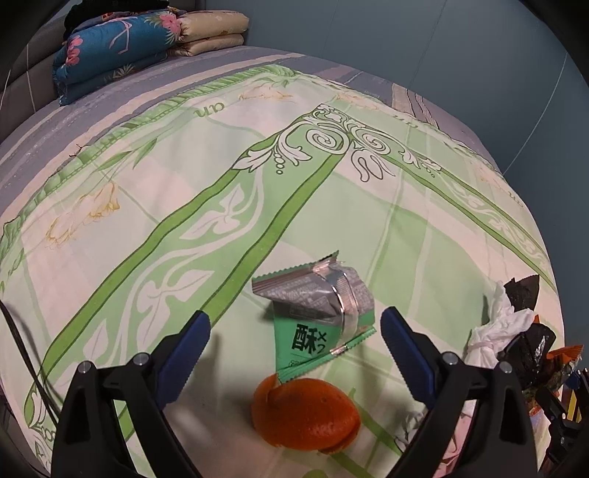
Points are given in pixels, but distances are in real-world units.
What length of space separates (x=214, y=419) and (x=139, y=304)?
94 mm

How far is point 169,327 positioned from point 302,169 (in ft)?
0.665

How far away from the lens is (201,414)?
0.103 metres

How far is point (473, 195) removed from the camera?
300mm

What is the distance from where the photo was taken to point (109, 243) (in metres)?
0.150

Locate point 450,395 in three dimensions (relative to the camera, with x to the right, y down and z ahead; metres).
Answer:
(0.048, 0.045, 0.046)

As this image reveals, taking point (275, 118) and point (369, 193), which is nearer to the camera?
point (369, 193)

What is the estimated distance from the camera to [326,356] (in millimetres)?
133

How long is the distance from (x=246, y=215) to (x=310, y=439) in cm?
17.5

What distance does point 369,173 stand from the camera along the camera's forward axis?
0.261 meters

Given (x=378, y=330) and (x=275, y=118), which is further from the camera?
(x=275, y=118)

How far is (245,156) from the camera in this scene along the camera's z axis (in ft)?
0.781

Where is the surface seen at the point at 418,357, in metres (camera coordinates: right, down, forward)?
(0.048, 0.042, 0.071)

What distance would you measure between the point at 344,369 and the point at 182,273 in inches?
5.36

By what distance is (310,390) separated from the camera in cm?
10.6

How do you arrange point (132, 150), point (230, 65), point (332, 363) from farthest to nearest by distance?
point (230, 65)
point (132, 150)
point (332, 363)

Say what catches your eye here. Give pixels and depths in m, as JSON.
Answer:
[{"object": "green-and-silver snack wrapper", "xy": [317, 313], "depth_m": 0.121}, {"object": "orange peel", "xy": [306, 416], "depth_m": 0.091}]

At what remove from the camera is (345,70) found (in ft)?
2.944
